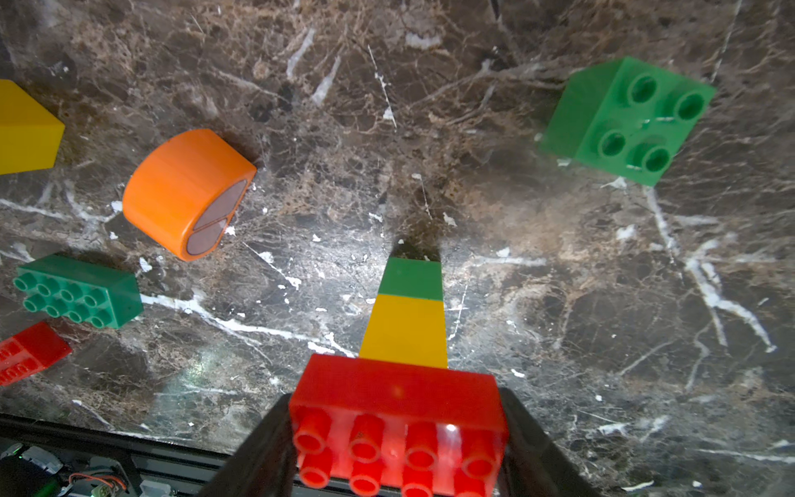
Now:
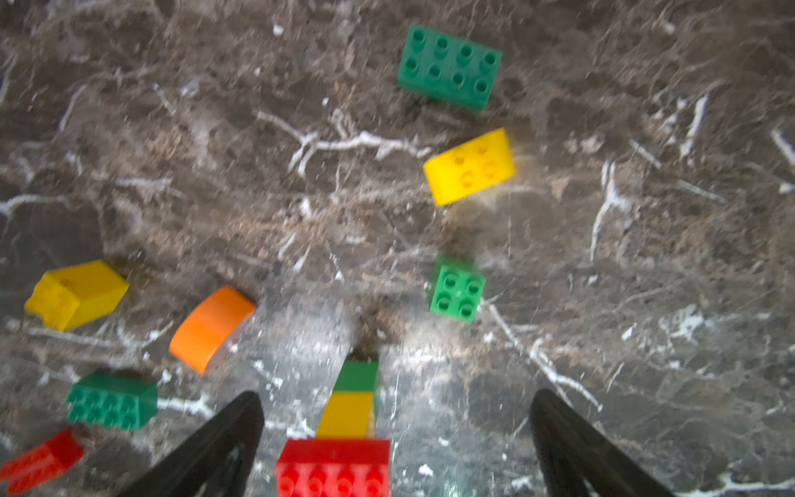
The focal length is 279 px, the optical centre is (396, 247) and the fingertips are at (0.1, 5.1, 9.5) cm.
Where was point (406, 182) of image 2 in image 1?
out of view
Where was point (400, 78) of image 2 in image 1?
out of view
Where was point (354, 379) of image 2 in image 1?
[412, 281]
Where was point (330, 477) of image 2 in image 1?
[391, 432]
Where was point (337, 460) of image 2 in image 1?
[404, 403]
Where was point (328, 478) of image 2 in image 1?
[388, 432]
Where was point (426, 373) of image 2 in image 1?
[511, 283]
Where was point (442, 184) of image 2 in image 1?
out of view
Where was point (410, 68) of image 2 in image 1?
out of view
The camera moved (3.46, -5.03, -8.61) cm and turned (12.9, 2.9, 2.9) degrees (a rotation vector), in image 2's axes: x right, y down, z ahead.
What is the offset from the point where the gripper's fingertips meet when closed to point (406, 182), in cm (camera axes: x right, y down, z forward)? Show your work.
Match in image 1: out of view, so can't triangulate
Depth by eye ~ 21.8 cm
Right of the camera ~ 0.8 cm
Down from the camera ~ -4.7 cm
Offset = (right, down, depth) - fingertips = (0.8, -4.7, 21.8) - (0.1, 5.1, 9.5) = (0.7, -9.8, 12.3) cm
Between the fingers? no
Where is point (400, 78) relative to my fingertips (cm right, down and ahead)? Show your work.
Match in image 1: out of view, so can't triangulate
Depth by eye ~ 19.0 cm
Right of the camera ~ 0.3 cm
Down from the camera ~ -10.7 cm
Offset = (right, down, depth) - fingertips = (0.3, -10.7, 19.0) - (0.1, 5.1, 9.5) = (0.2, -15.8, 9.5) cm
Between the fingers? no
